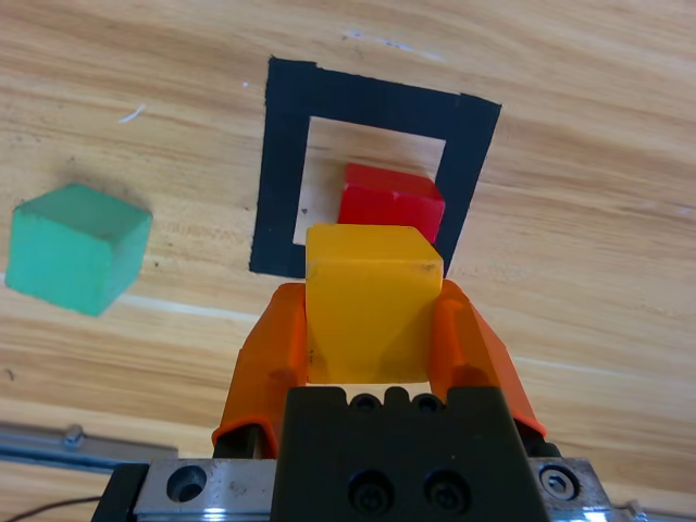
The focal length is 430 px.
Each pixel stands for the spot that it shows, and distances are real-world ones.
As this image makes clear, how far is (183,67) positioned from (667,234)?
244 millimetres

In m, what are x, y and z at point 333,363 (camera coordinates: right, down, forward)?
(-0.004, 0.029, 0.132)

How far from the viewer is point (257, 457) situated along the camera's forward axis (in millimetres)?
86

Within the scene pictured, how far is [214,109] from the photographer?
0.619ft

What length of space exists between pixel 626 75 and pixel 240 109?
0.17 metres

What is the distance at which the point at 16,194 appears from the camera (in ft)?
0.68

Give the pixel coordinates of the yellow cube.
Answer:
(370, 294)

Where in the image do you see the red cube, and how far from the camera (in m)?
[390,201], 0.165 m

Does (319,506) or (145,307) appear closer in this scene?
(319,506)

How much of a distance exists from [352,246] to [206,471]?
0.07 meters

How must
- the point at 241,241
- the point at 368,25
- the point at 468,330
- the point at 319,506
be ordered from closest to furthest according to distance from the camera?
the point at 319,506
the point at 468,330
the point at 368,25
the point at 241,241

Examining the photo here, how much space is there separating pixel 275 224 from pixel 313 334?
0.10m

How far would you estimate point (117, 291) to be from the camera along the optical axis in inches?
7.91

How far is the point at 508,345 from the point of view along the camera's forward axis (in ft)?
0.80

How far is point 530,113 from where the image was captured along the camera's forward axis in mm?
188

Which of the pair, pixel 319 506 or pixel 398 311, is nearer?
pixel 319 506

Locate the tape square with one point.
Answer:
(282, 163)

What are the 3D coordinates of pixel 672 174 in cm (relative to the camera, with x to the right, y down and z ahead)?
(15.4, -4.5, 20.0)

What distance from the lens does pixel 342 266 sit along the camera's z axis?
4.76 inches

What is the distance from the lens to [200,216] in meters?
0.21
